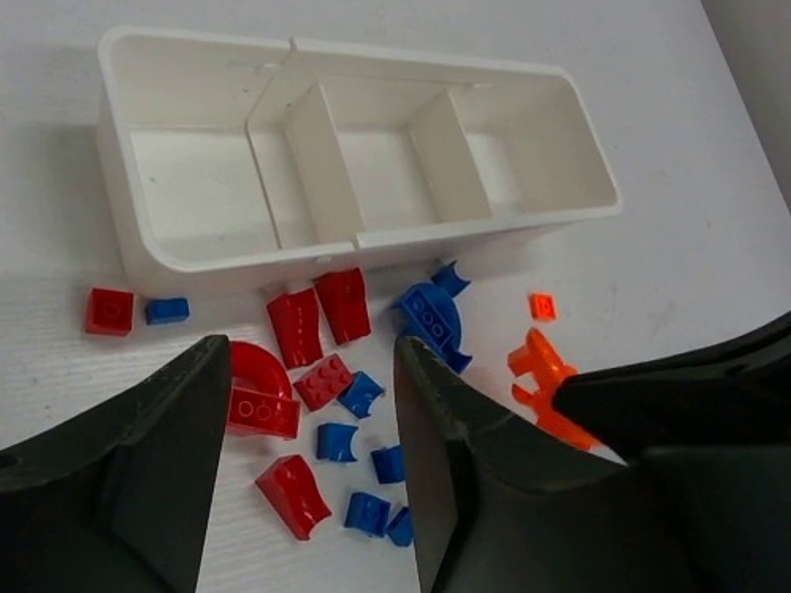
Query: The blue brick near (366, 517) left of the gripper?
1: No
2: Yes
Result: 1
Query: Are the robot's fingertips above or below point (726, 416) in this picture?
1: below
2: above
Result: 2
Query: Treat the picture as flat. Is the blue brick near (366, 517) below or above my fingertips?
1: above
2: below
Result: 2
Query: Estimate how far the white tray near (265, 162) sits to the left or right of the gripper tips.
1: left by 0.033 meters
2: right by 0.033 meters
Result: 1
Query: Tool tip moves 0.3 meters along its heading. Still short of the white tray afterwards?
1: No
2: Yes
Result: 1
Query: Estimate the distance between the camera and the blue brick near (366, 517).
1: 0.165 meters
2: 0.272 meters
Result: 2
